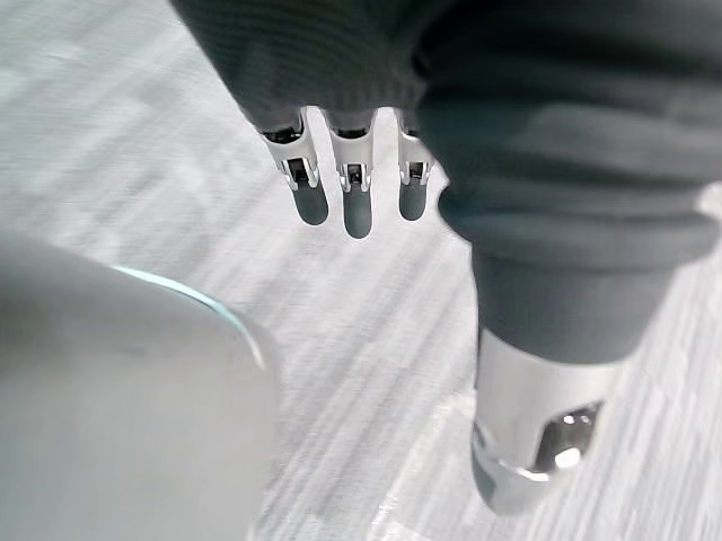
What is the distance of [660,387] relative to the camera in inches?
42.63

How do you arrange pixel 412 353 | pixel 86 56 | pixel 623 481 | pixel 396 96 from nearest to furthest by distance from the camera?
pixel 396 96 < pixel 86 56 < pixel 412 353 < pixel 623 481

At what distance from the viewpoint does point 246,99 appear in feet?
0.291

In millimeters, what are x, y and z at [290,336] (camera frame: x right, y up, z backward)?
(-124, -88, -530)

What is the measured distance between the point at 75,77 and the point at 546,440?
24.64 inches

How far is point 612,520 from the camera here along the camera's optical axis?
36.63 inches

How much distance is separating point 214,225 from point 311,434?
35.2cm

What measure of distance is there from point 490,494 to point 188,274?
0.471 meters

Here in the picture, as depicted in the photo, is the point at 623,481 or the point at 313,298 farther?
the point at 623,481

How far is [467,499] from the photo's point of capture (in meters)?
0.676

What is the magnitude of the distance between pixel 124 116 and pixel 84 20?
5.26 inches

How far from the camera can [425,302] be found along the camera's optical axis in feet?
2.172

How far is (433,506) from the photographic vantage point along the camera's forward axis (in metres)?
0.636

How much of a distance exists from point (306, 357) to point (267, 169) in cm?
30.5

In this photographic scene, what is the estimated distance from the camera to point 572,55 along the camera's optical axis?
0.132 ft

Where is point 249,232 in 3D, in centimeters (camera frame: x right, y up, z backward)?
(-18.2, 7.3, -51.5)

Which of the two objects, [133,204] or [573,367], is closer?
[573,367]

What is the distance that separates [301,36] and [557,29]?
0.150ft

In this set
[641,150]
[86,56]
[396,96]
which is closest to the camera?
[641,150]

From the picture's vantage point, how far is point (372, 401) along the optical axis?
1.937ft

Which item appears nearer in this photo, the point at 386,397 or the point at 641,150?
the point at 641,150

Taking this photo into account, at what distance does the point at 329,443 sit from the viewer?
0.547m

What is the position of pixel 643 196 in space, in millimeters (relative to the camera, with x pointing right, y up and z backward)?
(36, 11, -45)
